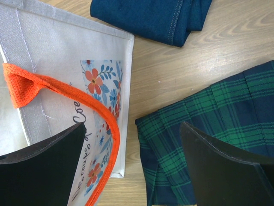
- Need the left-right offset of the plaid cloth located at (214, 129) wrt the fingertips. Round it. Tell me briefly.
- Should be 15 cm right.
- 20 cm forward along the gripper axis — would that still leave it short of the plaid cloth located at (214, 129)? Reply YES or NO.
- NO
